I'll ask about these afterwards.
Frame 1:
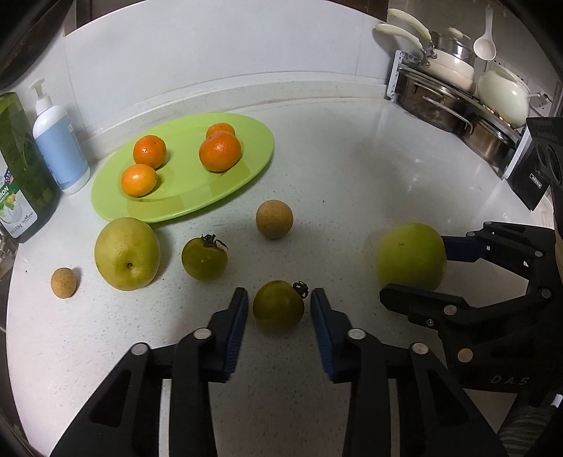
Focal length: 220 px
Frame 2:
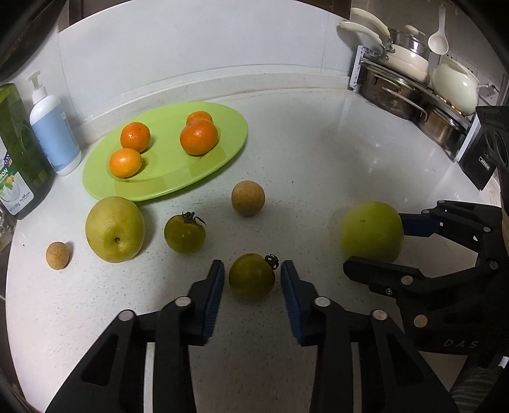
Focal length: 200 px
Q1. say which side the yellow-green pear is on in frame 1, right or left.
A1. left

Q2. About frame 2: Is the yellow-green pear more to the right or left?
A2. left

